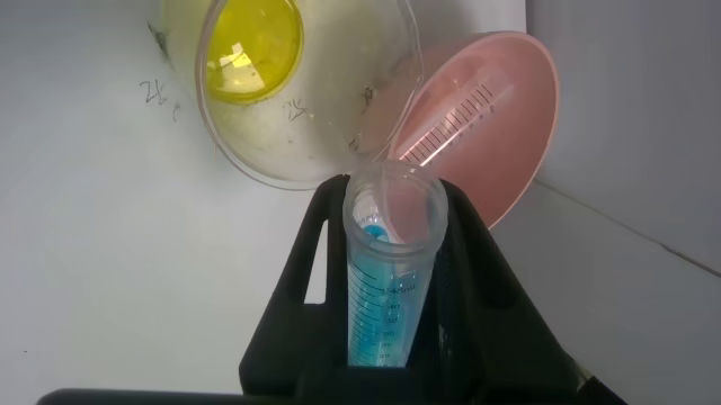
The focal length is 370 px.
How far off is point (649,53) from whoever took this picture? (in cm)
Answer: 24.0 cm from the camera.
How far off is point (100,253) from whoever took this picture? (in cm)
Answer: 21.5 cm from the camera.
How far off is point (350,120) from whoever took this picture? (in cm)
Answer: 26.0 cm from the camera.
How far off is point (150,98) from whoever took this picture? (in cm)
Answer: 18.9 cm from the camera.
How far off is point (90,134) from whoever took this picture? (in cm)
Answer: 18.3 cm from the camera.
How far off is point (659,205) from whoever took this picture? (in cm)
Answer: 31.2 cm from the camera.
